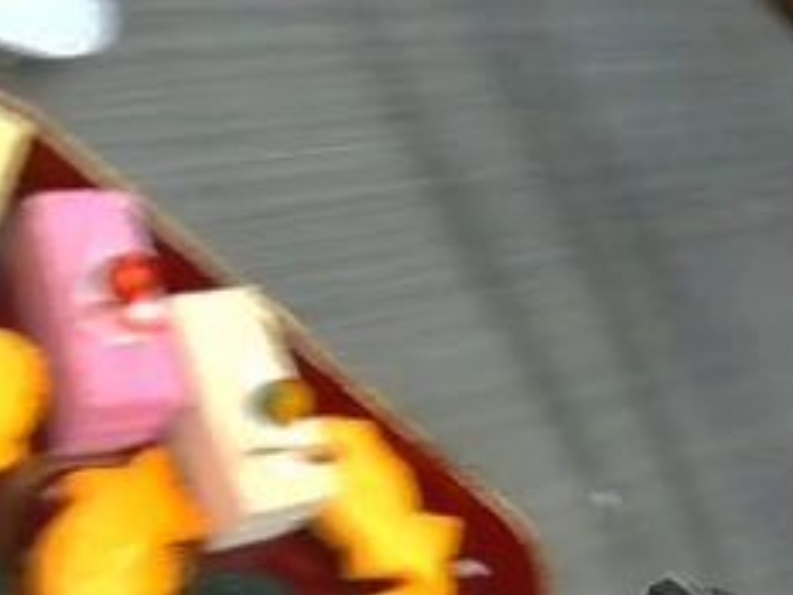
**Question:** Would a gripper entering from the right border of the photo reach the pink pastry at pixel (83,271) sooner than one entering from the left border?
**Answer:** no

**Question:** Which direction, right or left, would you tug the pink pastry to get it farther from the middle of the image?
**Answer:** left

